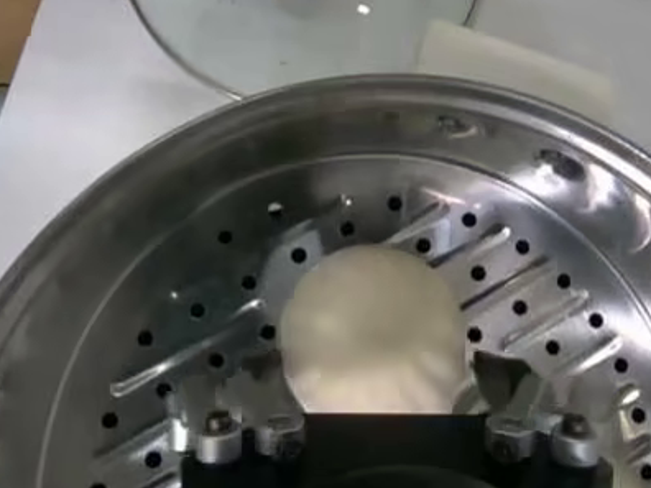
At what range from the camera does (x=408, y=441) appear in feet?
0.50

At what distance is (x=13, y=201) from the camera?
38.8cm

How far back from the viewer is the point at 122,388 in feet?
0.75

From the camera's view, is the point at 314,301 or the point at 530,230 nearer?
the point at 314,301

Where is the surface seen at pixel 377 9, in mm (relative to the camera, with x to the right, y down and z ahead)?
(40, -180, 406)

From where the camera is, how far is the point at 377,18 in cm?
40.5

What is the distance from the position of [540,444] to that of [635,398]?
11.1 cm

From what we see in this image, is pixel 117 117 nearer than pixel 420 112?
No

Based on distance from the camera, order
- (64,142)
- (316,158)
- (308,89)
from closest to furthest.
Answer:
(308,89), (316,158), (64,142)

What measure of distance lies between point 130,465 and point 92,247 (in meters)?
0.10

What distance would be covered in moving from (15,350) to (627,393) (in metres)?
0.24

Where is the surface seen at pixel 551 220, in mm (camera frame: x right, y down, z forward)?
(99, -10, 231)

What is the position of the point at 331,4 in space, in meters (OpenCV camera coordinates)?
(0.005, -0.183, 0.406)

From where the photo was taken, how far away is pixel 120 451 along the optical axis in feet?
0.75

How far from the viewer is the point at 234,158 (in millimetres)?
223

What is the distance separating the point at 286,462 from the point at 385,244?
115 millimetres

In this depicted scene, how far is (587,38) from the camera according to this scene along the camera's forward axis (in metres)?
0.41

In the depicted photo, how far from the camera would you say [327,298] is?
0.683 ft

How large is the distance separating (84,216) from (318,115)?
85 mm

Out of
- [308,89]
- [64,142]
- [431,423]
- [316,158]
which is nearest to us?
[431,423]

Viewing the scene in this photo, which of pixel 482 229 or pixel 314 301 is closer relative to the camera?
pixel 314 301

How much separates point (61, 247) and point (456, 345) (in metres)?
0.16

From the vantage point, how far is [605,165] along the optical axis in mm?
186
